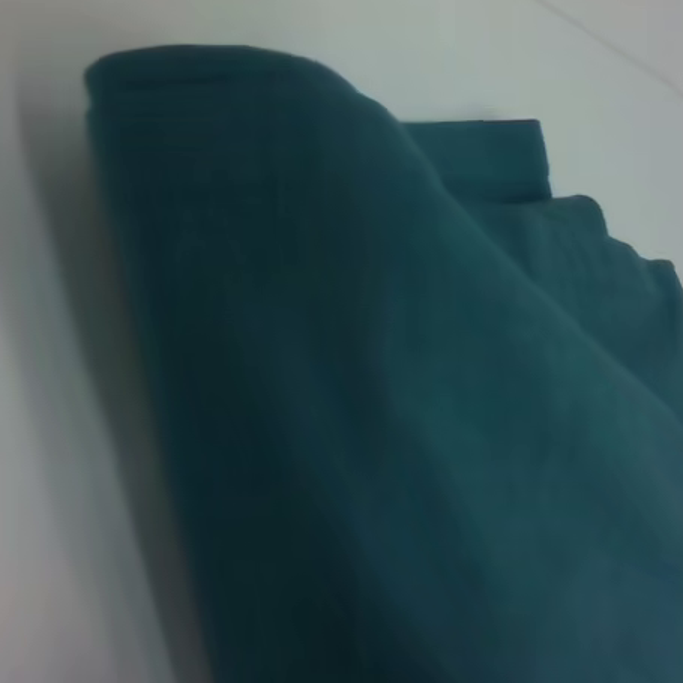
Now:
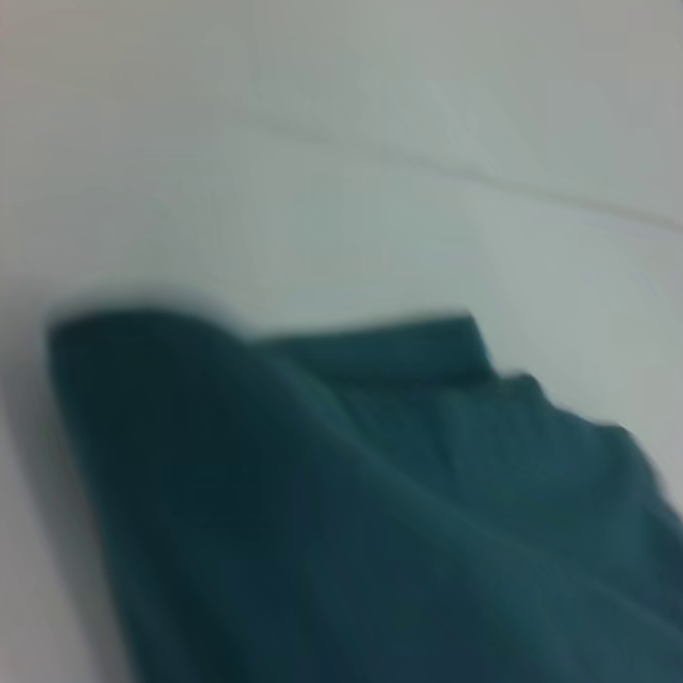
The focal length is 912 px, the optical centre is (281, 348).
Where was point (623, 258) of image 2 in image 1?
[590, 102]
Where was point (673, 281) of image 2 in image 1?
[645, 149]
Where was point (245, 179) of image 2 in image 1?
out of view
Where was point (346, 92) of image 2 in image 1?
out of view
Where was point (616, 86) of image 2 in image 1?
out of view
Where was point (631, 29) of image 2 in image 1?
out of view
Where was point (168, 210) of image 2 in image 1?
out of view
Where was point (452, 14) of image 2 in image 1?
out of view
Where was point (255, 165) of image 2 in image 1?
out of view
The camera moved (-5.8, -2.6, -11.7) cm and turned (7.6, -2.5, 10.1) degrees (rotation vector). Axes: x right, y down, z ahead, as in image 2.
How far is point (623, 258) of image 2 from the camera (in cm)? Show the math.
Match in image 1: (590, 102)
Lens distortion: small
With the camera's turn undone = (590, 102) rotated by (-7.6, 2.5, -10.1) degrees = (588, 172)
Shift in y = 172 - 258 = -86 px
Pixels from centre = 172 - 348 = -176 px
Depth = (focal length × move down - pixels from centre × move ahead) / shift = (912 × (-2.6) - (-176) × (-11.7)) / (-86) = (-2371.2 - 2059.2) / (-86) = -4430.4 / (-86) = 51.5 cm
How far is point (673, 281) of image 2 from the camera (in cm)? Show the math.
Match in image 1: (645, 149)
Lens distortion: small
With the camera's turn undone = (645, 149) rotated by (-7.6, 2.5, -10.1) degrees = (652, 207)
Shift in y = 207 - 281 = -74 px
Pixels from centre = 207 - 348 = -141 px
Depth = (focal length × move down - pixels from centre × move ahead) / shift = (912 × (-2.6) - (-141) × (-11.7)) / (-74) = (-2371.2 - 1649.7) / (-74) = -4020.9 / (-74) = 54.3 cm
